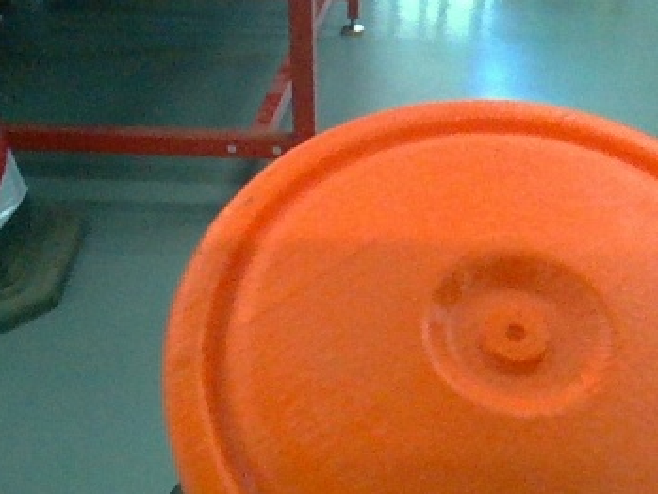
- distance camera to the capacitor at (526,408): 6.0 cm
- lens-to-surface at (543,313) distance: 6.1 cm
- 3D distance between the capacitor at (526,408) and the surface at (285,242): 2.4 cm
- distance from camera to the surface at (574,176): 6.4 cm
- the surface at (657,472) z distance from camera: 5.9 cm
- the surface at (562,210) distance from lens: 6.2 cm
